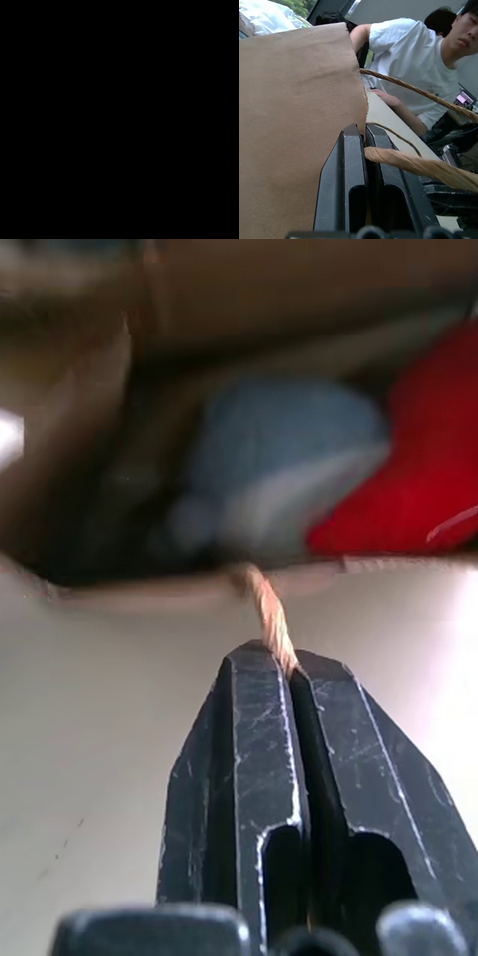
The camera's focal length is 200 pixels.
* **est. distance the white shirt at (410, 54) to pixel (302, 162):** 32.6 inches
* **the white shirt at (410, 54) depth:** 32.9 inches
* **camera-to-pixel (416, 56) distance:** 33.0 inches
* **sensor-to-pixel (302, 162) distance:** 3.9 inches
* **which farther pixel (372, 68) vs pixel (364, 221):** pixel (372, 68)
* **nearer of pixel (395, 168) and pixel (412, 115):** pixel (395, 168)
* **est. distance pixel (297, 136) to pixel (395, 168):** 2.6 inches
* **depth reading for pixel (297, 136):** 4.3 inches
